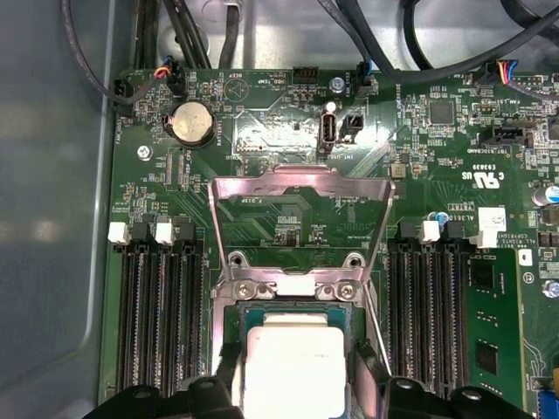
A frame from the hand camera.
Could you tell me how far apart the surface at (x=456, y=348) and the surface at (x=271, y=281) really are (centimetres)? Just the number.
8.9
Could you tell me how far apart the surface at (x=548, y=300) and the surface at (x=177, y=388) really are (centimetres)? Just the number.
17.6
Could you tell me how far apart the surface at (x=134, y=199) and the surface at (x=150, y=243) really are (centimetres)? Just the number.
2.7
From the camera, how far is the surface at (x=271, y=281) (centimetres)? Just the number.
15.7
